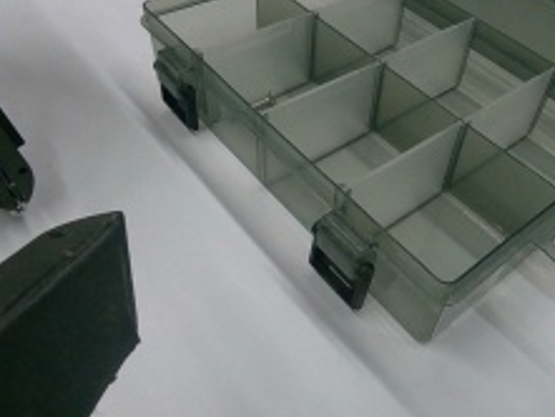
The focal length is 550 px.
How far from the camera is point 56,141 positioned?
0.259 metres

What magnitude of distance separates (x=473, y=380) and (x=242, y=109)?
13.1cm

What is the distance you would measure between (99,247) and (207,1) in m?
0.224

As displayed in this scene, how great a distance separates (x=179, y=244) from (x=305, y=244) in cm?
4.9

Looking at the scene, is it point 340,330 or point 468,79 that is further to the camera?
point 468,79

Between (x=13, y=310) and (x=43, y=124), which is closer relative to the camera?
(x=13, y=310)

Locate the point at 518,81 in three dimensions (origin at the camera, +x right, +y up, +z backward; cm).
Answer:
(11.7, 6.2, -25.1)

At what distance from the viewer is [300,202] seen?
0.709 ft

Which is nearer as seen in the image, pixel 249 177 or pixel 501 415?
pixel 501 415

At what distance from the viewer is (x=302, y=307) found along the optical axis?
0.202m

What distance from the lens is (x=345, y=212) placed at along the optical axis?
0.182 m

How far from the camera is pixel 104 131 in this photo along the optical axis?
0.264 metres

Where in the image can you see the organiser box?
(405, 134)

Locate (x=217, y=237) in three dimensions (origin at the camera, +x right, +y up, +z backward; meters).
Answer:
(-0.023, -0.011, -0.223)

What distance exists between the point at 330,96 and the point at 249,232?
6.6 cm

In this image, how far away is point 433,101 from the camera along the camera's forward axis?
21.4 cm

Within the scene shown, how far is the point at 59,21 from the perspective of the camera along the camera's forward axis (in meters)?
0.325

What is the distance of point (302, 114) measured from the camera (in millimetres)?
224
